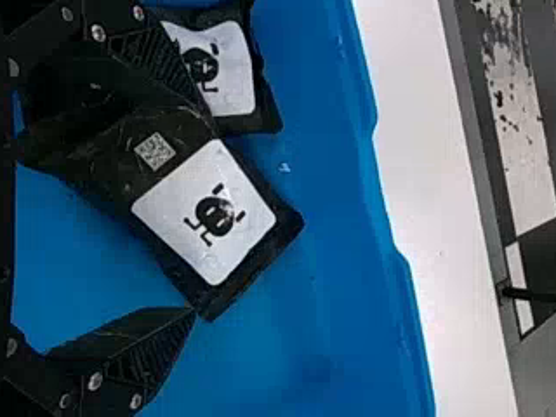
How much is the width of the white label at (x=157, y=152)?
0.014 m
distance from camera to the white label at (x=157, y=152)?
0.180 m
